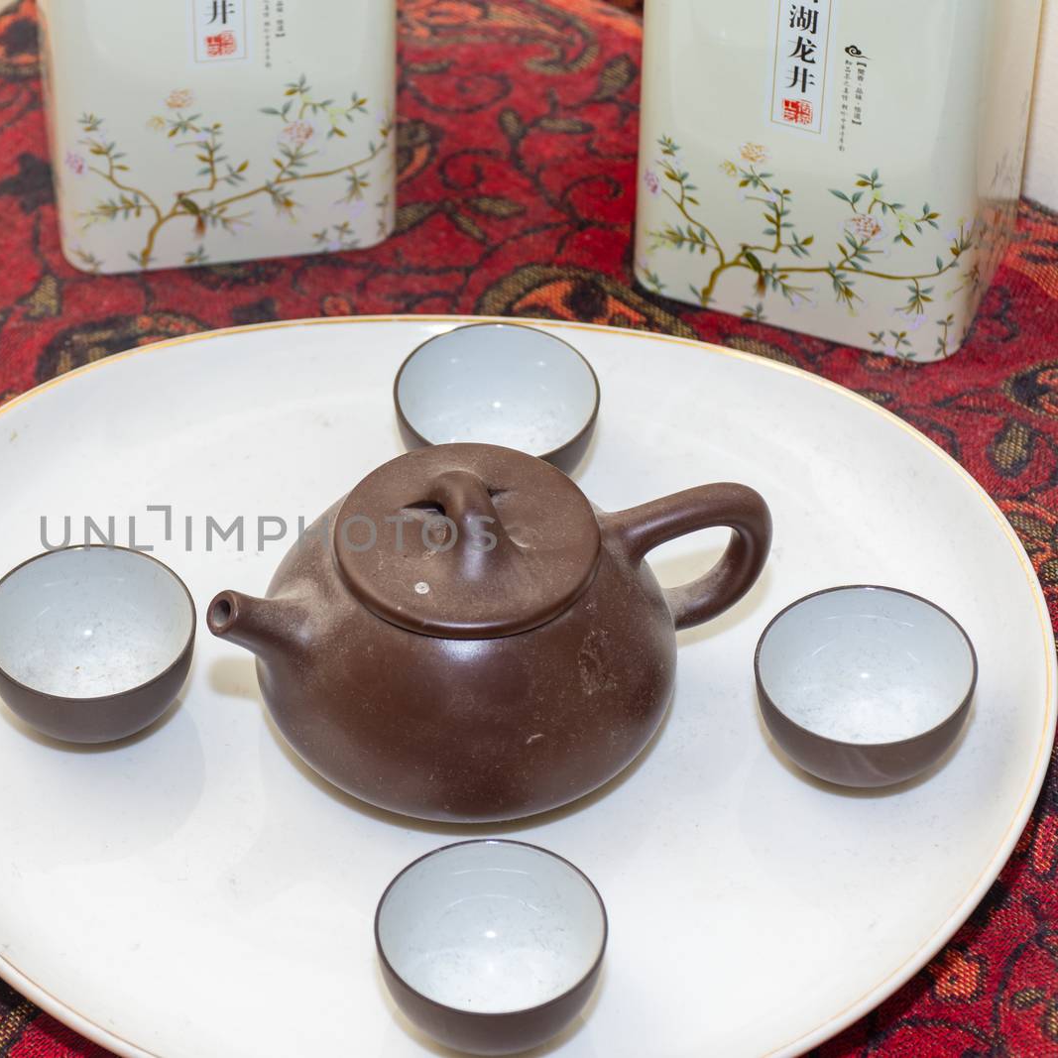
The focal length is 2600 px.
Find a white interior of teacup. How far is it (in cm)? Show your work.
Pixel: (492, 927)
Endpoints: (376, 925), (605, 928)
Span in the image = √((605 − 376)² + (928 − 925)²) = 229 px
True span ≈ 6.1 cm
Depth = focal length × true span / span in the image = 2600 × 6.1 / 229 = 69.3 cm
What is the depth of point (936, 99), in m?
0.833
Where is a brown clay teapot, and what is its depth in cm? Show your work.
Pixel: (484, 630)
Endpoints: (261, 682), (764, 563)
Span in the image = √((764 − 261)² + (682 − 563)²) = 517 px
True span ≈ 13.9 cm
Depth = focal length × true span / span in the image = 2600 × 13.9 / 517 = 69.9 cm
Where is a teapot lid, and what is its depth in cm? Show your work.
Pixel: (467, 539)
Endpoints: (336, 539), (600, 542)
Span in the image = √((600 − 336)² + (542 − 539)²) = 264 px
True span ≈ 7.0 cm
Depth = focal length × true span / span in the image = 2600 × 7.0 / 264 = 68.9 cm
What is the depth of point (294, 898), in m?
0.719
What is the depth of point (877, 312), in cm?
90.6
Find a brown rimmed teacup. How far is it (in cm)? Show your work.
Pixel: (865, 684)
Endpoints: (756, 676), (975, 690)
Span in the image = √((975 − 756)² + (690 − 676)²) = 219 px
True span ≈ 6.3 cm
Depth = focal length × true span / span in the image = 2600 × 6.3 / 219 = 74.8 cm
